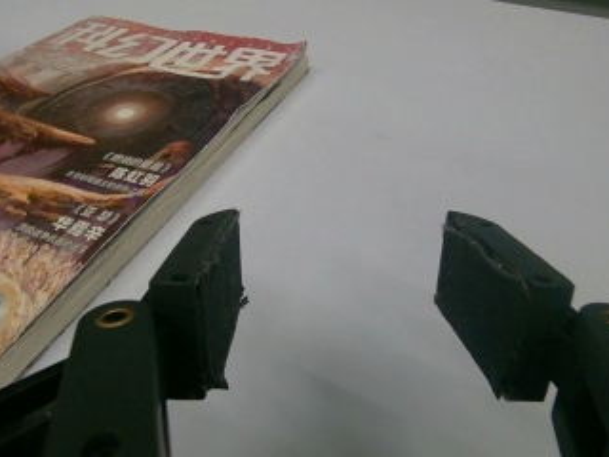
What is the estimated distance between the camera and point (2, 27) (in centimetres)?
31.7

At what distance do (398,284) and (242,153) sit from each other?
0.106 m

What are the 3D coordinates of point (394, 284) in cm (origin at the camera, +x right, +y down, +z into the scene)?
(3.5, 2.2, 15.9)

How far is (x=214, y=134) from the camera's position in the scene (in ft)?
0.645

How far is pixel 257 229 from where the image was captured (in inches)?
6.99

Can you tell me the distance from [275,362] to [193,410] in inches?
1.13

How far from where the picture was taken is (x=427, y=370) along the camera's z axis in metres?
0.136

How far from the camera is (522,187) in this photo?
0.653ft

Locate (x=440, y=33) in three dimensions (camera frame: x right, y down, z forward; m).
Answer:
(0.107, -0.153, 0.322)

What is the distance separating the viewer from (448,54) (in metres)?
0.296

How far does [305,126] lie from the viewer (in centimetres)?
23.1

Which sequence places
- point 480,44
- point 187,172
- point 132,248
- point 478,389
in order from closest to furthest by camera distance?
point 478,389 → point 132,248 → point 187,172 → point 480,44

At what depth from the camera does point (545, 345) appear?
0.073 metres

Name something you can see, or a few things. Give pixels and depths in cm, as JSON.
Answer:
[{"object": "magazine", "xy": [77, 172], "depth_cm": 18.8}]

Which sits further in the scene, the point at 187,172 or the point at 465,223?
the point at 187,172

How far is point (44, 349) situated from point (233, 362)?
0.208 ft

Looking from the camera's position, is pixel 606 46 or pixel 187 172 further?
pixel 606 46

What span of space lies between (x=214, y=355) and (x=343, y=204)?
0.398ft
